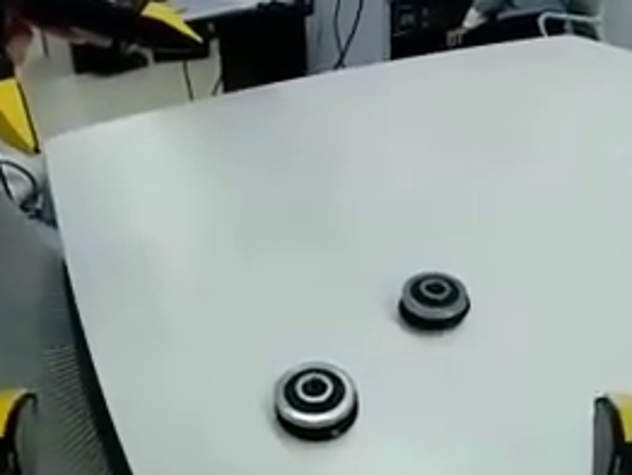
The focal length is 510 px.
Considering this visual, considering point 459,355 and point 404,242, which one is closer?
point 459,355

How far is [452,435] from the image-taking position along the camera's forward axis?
0.815 ft

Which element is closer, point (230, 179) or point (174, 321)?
point (174, 321)

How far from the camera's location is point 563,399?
25.8 centimetres

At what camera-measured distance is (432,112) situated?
2.053 ft

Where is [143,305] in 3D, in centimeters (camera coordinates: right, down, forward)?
(-11.9, 5.0, 34.1)

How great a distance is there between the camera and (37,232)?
1.258 ft

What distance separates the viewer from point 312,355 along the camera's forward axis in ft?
0.990

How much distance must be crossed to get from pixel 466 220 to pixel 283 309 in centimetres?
17.9

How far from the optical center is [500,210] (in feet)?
1.401

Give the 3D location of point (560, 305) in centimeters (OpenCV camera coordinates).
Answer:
(16.8, 5.1, 32.3)

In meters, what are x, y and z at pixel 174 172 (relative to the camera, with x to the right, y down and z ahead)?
(-0.145, -0.065, 0.507)

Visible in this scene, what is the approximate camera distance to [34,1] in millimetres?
271

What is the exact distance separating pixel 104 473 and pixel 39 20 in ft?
0.939

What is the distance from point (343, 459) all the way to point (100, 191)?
0.362 m

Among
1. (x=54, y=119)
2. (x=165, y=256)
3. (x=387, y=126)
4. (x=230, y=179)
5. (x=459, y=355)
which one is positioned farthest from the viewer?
(x=54, y=119)

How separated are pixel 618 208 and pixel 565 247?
98mm

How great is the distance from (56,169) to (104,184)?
85 millimetres

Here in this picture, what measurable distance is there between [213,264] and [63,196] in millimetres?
207

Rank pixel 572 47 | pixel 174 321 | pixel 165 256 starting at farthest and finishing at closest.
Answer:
pixel 572 47 > pixel 165 256 > pixel 174 321

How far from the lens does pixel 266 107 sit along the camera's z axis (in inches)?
25.83

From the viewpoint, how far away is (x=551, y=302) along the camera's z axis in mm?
326

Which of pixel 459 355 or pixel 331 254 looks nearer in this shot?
pixel 459 355
